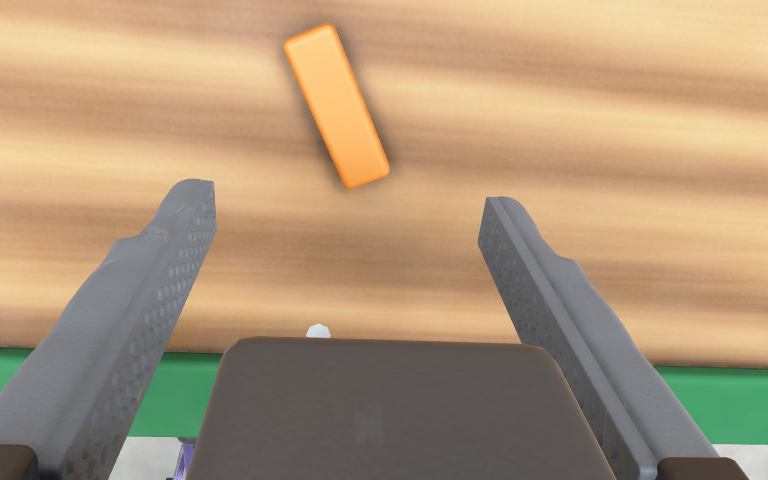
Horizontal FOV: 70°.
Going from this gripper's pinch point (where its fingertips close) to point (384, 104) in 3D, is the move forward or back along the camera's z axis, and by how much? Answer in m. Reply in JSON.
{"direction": "forward", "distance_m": 0.048}

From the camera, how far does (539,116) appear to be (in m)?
0.223

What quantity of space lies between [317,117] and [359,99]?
0.057ft

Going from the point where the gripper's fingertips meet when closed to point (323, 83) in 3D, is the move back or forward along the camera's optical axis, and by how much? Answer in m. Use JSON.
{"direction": "forward", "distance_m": 0.033}

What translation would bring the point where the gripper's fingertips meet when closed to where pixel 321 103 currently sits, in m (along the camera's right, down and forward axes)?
(-0.013, -0.043, 0.037)

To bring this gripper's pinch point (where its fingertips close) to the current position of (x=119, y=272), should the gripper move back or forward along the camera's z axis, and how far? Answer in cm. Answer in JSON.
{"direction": "back", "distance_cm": 5.6}

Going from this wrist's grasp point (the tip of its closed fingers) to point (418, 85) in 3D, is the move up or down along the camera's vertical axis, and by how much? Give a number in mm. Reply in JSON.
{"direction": "up", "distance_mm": 52}

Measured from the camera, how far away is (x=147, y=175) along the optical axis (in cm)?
22.4

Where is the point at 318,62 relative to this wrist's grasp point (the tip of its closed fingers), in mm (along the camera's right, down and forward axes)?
(-14, -56, 30)

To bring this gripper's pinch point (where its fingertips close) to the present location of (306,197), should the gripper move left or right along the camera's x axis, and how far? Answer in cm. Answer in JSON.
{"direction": "left", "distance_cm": 2.3}

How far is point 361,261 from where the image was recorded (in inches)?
9.85

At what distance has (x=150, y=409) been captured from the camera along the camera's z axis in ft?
0.881

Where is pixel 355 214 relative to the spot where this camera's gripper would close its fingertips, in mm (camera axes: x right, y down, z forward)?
(-3, -3, 70)

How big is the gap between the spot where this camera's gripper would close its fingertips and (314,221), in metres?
0.074

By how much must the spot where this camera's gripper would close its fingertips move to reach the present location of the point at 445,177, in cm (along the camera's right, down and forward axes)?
(3.6, -1.8, 6.5)

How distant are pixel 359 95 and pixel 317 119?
18 mm

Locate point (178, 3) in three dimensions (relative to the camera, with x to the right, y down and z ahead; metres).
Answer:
(-0.073, -0.084, 0.195)

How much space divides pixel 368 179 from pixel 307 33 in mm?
59

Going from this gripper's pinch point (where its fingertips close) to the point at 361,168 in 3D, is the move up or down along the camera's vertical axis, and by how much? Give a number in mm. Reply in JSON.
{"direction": "up", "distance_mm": 20}

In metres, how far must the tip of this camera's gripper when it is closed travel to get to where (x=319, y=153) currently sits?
0.065
